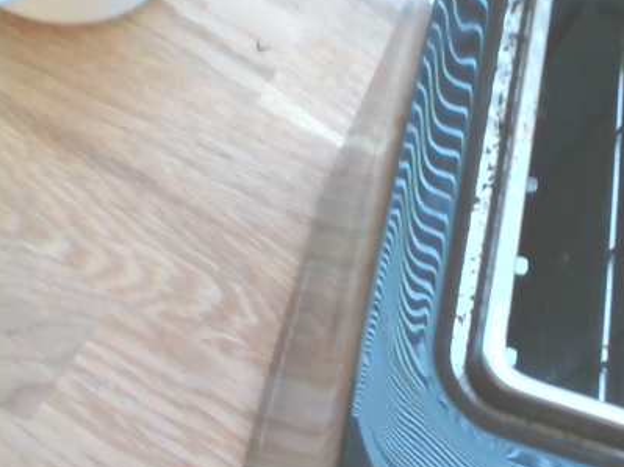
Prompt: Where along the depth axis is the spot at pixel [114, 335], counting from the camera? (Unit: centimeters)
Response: approximately 29.8 centimeters

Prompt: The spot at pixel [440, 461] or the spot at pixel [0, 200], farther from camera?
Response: the spot at pixel [0, 200]

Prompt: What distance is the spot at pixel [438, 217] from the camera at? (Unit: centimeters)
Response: approximately 16.9 centimeters

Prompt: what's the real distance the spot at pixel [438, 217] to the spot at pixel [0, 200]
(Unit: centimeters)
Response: approximately 19.0 centimeters

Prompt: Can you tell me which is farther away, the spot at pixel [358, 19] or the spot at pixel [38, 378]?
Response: the spot at pixel [358, 19]

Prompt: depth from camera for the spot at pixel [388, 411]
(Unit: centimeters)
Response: approximately 14.6 centimeters

